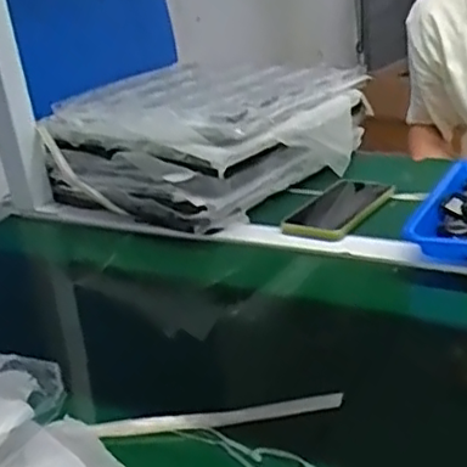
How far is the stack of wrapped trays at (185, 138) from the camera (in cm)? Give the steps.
Edges: (38, 134), (360, 138)
Real size ≈ 43.9 cm
Apparent size = √((360 − 38)² + (138 − 134)²) = 322 px
Focal length ≈ 740 px
Distance = focal length × real size / apparent size = 740 × 43.9 / 322 = 100.9 cm
